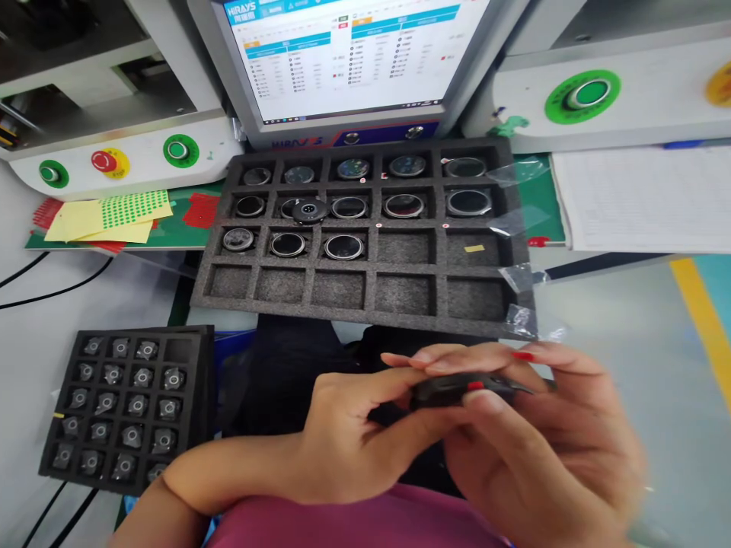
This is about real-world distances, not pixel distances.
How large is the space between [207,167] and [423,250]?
34.8 cm

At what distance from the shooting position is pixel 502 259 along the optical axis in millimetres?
328

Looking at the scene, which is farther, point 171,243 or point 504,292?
point 171,243

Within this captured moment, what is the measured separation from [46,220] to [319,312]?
58.0 cm

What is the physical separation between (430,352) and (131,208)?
49.5 cm

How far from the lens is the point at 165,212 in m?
0.326

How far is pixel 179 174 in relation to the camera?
1.028 ft

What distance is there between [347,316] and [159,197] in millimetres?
407

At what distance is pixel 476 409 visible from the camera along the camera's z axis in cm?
12.6

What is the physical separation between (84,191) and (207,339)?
1.451 ft

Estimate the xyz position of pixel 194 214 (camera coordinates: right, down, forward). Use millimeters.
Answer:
(-273, -134, 337)

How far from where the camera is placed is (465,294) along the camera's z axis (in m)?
0.313

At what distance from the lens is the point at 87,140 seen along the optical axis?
25.7 centimetres

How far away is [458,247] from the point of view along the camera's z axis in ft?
1.086

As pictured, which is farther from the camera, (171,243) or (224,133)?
(171,243)

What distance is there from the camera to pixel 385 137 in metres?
0.366

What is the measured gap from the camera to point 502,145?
0.363 meters

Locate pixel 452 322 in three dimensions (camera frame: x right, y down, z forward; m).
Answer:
(0.078, 0.063, 0.283)

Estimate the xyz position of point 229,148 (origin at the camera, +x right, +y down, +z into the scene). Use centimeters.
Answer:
(-19.5, -25.1, 32.1)

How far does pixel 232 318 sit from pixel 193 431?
0.684 metres

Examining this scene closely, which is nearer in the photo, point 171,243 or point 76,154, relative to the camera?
point 76,154
